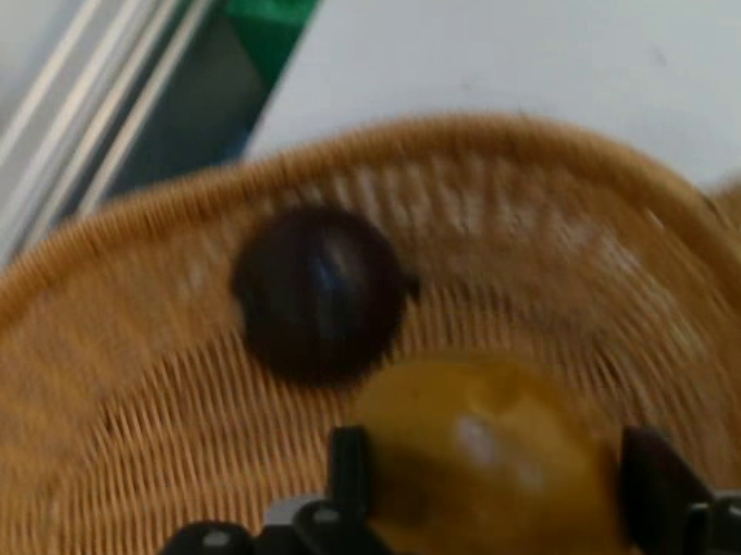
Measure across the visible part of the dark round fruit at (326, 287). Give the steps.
True size ≈ 7.2 cm
Edges: (250, 353), (384, 238)
Apparent size = √((384 - 250)² + (353 - 238)²) = 177 px
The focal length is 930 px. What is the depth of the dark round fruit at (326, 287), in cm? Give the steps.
Depth = focal length · true size / apparent size = 930 · 7.2 / 177 = 37.8 cm
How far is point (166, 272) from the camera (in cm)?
43.4
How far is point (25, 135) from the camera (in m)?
0.603
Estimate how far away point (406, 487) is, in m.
0.178
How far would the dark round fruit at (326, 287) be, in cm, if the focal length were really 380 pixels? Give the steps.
Depth = focal length · true size / apparent size = 380 · 7.2 / 177 = 15.5 cm
